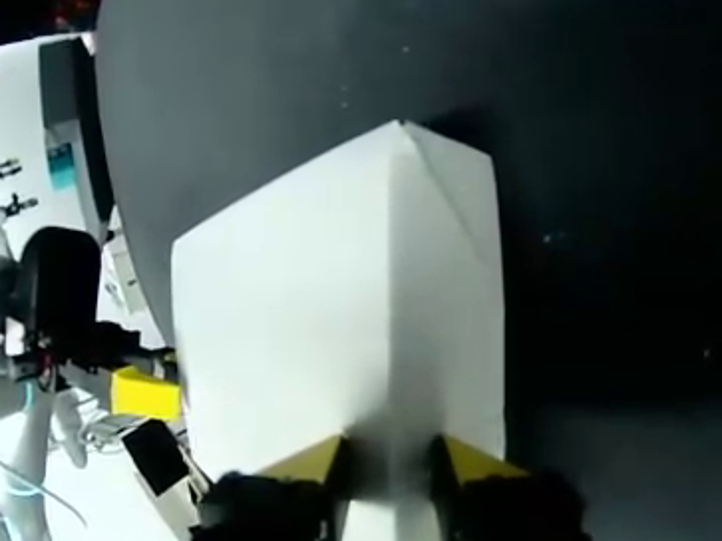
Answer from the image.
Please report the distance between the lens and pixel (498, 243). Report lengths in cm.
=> 12 centimetres.
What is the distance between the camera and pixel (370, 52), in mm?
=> 146 millimetres.
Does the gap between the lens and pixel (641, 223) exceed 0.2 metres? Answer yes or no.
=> No.
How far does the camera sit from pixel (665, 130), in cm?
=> 8 centimetres.
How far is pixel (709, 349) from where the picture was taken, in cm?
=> 8 centimetres.
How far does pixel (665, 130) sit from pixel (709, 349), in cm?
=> 6 centimetres.
